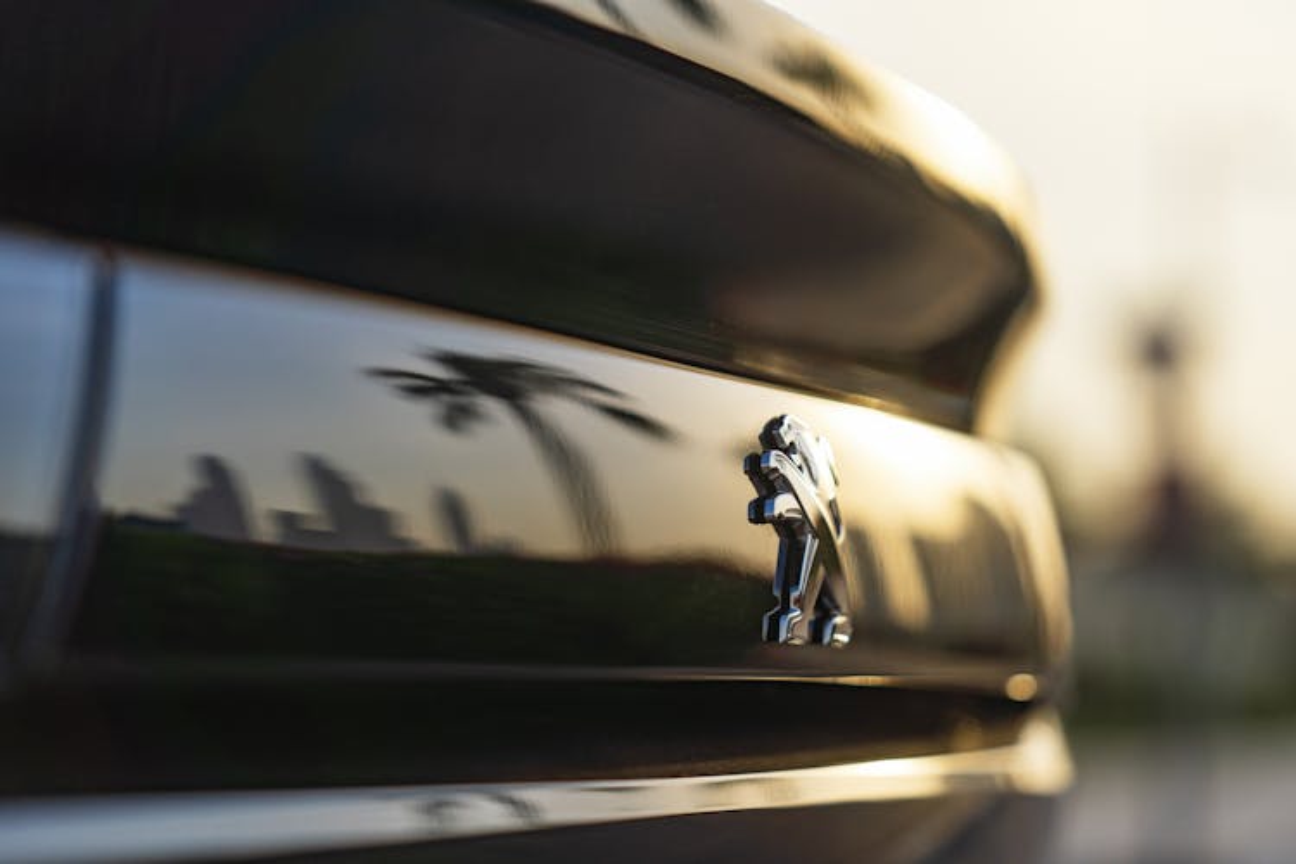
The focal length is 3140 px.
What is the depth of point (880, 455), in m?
1.138
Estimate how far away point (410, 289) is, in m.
0.886
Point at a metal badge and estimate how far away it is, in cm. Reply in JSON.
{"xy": [800, 534], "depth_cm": 102.4}
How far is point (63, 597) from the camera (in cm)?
77.1
